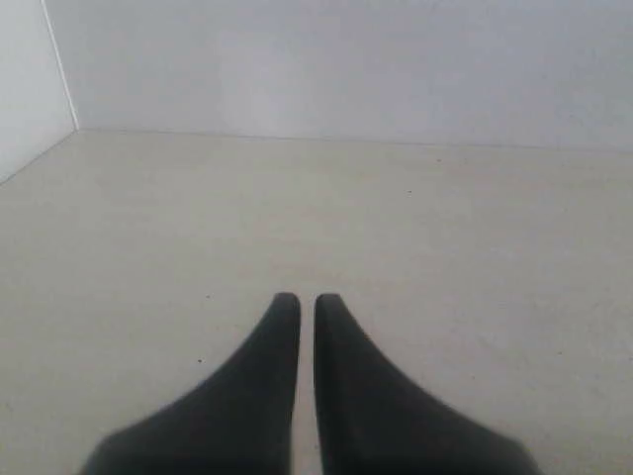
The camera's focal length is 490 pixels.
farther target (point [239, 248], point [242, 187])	point [242, 187]
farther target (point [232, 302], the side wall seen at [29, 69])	side wall seen at [29, 69]
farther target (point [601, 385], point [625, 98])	point [625, 98]
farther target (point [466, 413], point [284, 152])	point [284, 152]
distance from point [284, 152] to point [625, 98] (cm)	42.0
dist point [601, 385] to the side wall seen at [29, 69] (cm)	66.6
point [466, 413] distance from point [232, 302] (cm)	19.0
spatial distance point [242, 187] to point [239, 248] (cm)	12.0
